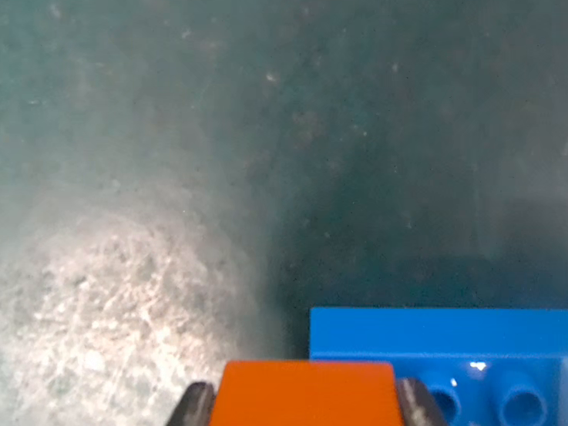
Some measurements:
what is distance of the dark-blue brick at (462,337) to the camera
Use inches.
4.3 in
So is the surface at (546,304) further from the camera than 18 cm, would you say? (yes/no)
No
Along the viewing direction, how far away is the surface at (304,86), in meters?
0.113 m
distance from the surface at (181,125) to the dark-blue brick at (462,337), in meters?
0.072 m
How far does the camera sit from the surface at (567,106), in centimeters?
11.2 cm
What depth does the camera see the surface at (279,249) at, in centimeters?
12.3 cm
